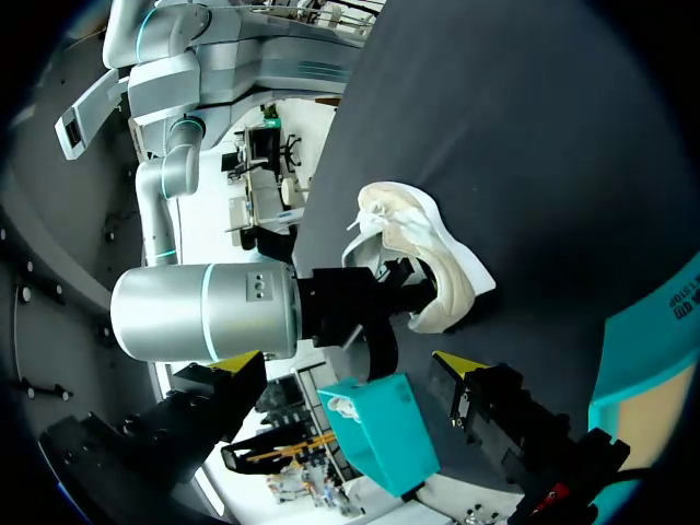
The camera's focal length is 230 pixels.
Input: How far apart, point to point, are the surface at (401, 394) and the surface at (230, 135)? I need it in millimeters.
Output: ~5360 millimeters.
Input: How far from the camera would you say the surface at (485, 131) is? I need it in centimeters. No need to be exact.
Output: ~22 centimeters.
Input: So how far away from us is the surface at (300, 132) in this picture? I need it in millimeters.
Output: ~3071 millimeters.
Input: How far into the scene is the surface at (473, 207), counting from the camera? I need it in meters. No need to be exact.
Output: ~0.27 meters.
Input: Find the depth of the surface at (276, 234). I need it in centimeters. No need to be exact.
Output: ~239 centimeters.
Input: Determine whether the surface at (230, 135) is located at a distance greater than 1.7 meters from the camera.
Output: Yes.
